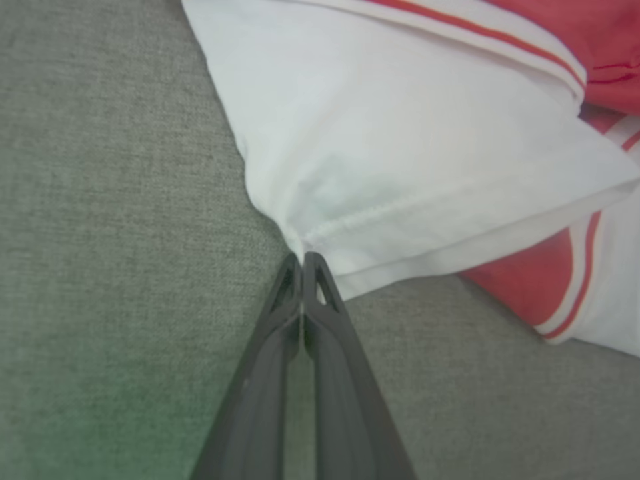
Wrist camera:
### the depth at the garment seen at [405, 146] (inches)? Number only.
4.2

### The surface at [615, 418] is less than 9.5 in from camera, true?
yes

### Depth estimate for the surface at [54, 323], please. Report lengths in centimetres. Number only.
7.9

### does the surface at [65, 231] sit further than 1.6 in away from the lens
yes

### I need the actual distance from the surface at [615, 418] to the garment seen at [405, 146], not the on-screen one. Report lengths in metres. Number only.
0.155

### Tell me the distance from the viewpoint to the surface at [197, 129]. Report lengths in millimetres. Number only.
105

